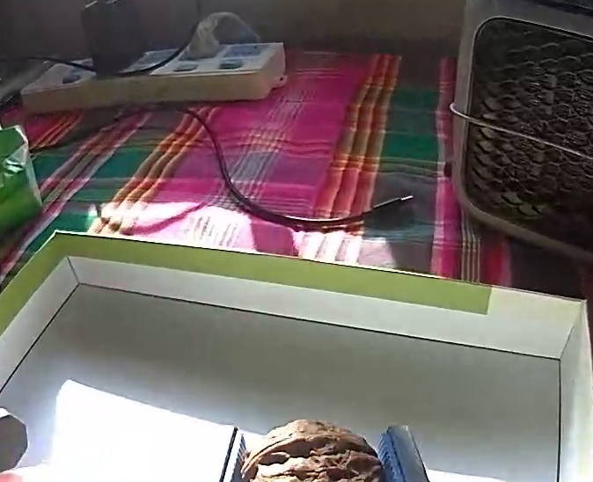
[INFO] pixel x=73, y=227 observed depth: 31.2cm
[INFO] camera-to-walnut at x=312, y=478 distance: 9.8cm
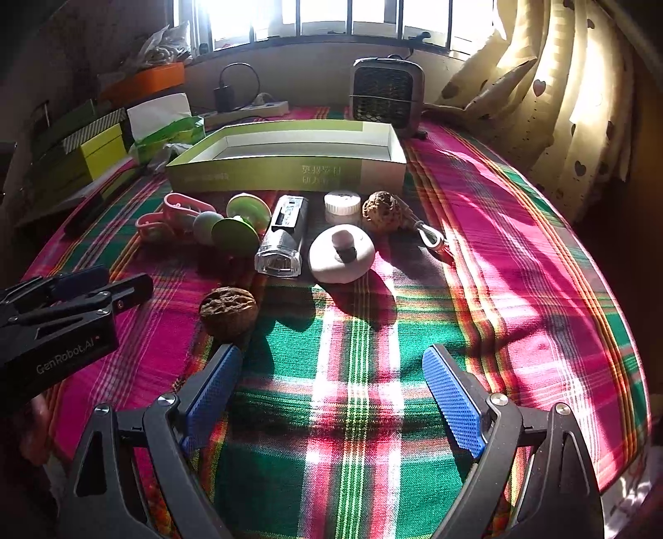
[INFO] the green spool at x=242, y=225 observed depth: 14.5cm
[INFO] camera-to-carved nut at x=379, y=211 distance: 16.5cm
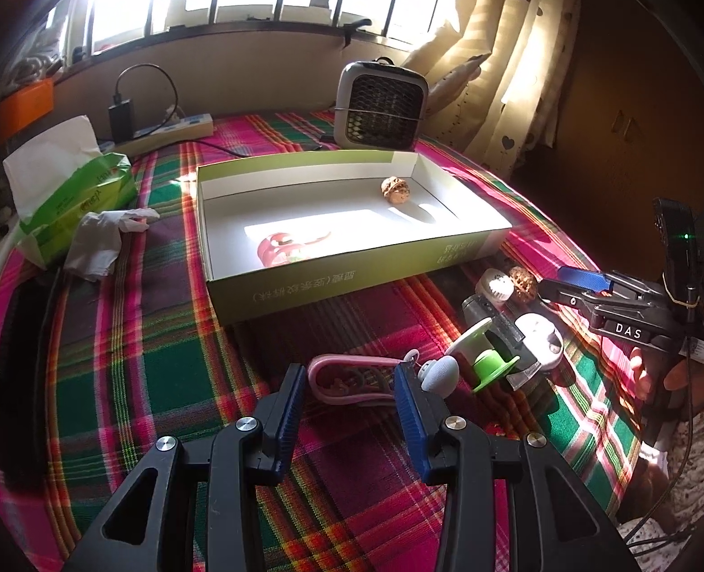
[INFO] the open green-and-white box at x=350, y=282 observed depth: 16.5cm
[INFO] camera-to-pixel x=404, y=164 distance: 29.8cm
